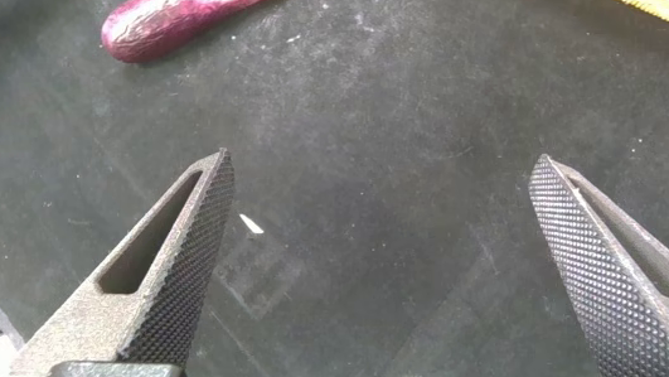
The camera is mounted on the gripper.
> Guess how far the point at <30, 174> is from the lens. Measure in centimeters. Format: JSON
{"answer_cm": 36.6}
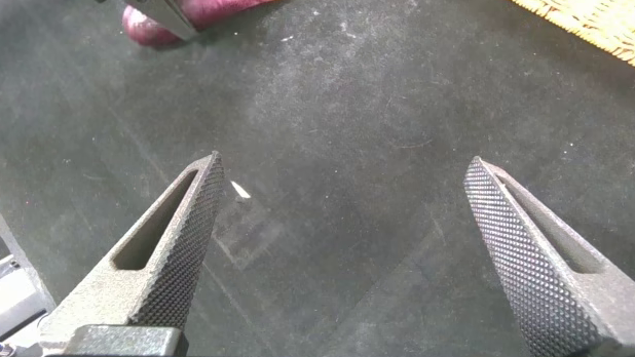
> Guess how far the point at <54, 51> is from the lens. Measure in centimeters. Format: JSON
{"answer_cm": 36.9}
